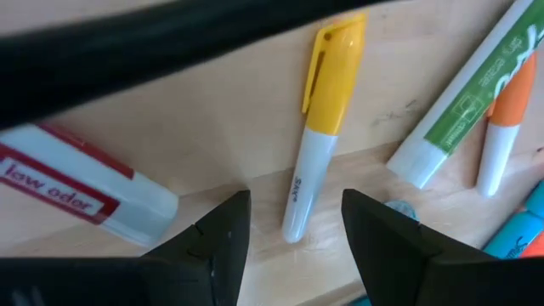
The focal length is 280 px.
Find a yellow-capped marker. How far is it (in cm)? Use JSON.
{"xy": [319, 127], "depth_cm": 9.5}
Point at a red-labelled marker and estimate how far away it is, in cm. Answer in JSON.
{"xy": [76, 187], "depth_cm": 7.4}
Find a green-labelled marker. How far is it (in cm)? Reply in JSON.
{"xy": [467, 101], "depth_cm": 10.5}
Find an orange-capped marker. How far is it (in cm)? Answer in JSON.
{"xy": [506, 115], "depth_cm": 13.0}
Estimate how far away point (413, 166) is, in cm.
11.2
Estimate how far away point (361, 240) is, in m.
0.09
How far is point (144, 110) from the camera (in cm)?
8.0
